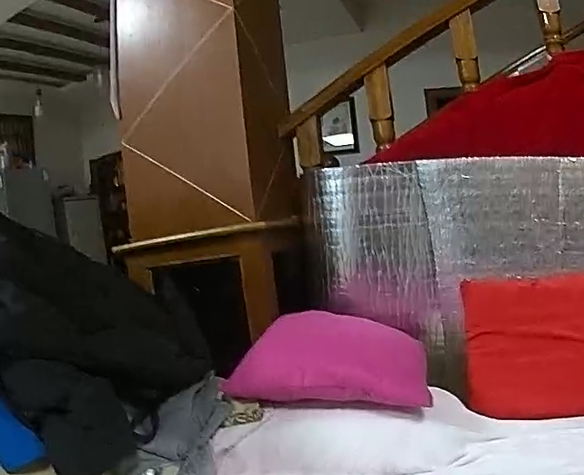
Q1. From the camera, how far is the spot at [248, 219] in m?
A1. ~1.23 m.

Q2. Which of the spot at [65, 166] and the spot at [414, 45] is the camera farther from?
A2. The spot at [65, 166].

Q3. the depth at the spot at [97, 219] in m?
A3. ~5.18 m.

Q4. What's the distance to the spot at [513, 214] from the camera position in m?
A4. ~1.20 m.

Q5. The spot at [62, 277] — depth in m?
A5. ~0.81 m.

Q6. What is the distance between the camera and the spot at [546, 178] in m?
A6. ~1.16 m.

